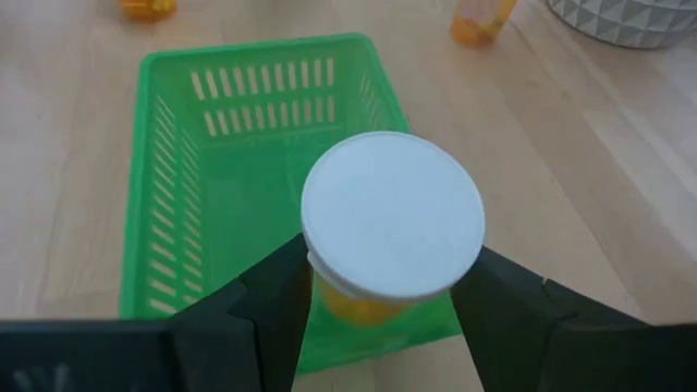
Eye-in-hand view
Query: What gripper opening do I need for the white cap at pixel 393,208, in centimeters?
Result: That'd be about 4.5 cm.
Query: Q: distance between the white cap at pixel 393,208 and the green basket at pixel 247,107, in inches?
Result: I'd say 5.5 in.
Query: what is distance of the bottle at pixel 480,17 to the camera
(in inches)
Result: Looks like 10.1 in.
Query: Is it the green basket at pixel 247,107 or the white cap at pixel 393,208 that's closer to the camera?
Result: The white cap sits closer.
